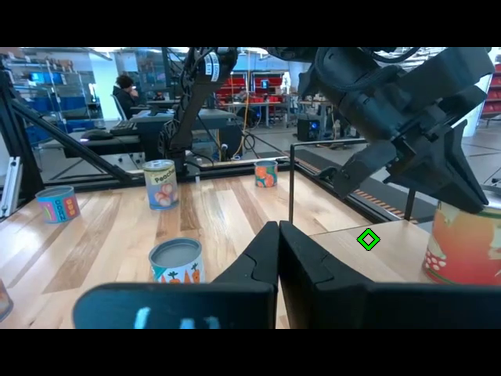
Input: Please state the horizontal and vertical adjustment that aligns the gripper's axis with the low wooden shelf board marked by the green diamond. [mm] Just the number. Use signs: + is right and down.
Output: [142, 125]
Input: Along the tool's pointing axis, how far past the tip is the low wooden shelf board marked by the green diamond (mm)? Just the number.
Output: 201
